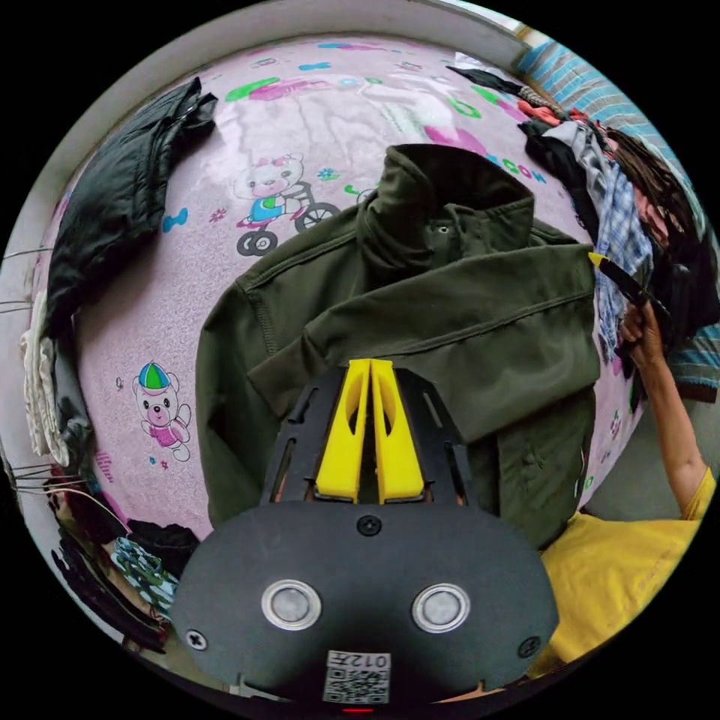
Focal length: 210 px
how far is the surface at [517, 445] from the surface at [193, 325] in real life
Report lengths in centimetres. A rough figure will do.
Answer:
43 cm
Between the surface at [277, 284] and the surface at [440, 270], what's the distance (centimetres)? A rough figure will do.
Answer:
16 cm
How far into the scene is the surface at [186, 415], counting from the camera (centimetres)? A rough figure will do.
Answer:
20 cm
how far is the surface at [381, 286] from the surface at [186, 415] in real life
Report lengths in centimetres. A rough figure will do.
Answer:
28 cm
Estimate the camera's range to the surface at [277, 284]. Report lengths in centimetres. A rough figure will do.
Answer:
19 cm
